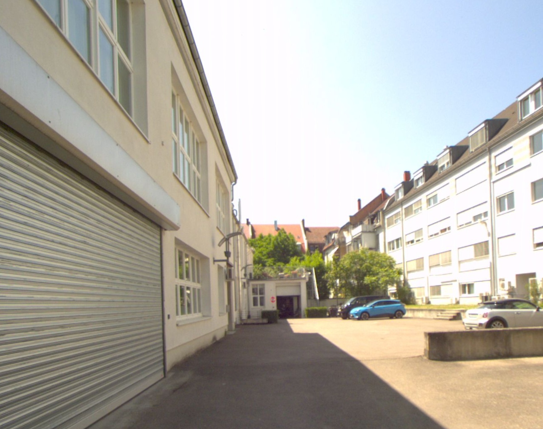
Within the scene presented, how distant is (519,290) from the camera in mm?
25370

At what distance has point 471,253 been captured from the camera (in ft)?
102

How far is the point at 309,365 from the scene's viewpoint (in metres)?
8.74

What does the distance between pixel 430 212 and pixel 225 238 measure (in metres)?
27.3

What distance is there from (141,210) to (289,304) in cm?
4282

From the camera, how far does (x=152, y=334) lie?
7.34 metres

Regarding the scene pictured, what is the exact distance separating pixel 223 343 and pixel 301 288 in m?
23.6

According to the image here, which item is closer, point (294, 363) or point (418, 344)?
point (294, 363)

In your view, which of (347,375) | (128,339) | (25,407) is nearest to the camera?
(25,407)

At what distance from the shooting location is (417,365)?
813 cm

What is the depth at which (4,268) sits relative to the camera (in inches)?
143

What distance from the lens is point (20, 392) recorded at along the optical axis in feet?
11.6

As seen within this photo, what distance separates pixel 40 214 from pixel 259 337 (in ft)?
44.4

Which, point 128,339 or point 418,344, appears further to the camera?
point 418,344

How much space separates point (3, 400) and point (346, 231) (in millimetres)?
63478

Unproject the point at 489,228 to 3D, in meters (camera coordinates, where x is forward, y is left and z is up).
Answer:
(29.14, -16.85, -1.05)

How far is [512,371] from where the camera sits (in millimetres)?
7212

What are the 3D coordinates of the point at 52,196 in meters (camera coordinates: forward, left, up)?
(4.57, 2.42, 0.16)

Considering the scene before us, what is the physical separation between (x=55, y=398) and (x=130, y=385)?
208 centimetres

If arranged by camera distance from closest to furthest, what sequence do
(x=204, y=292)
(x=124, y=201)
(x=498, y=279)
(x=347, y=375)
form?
(x=124, y=201), (x=347, y=375), (x=204, y=292), (x=498, y=279)

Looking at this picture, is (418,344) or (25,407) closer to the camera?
(25,407)

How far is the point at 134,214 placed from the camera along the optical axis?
22.4 feet

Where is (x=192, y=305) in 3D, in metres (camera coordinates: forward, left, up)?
(12.10, 2.52, -2.90)
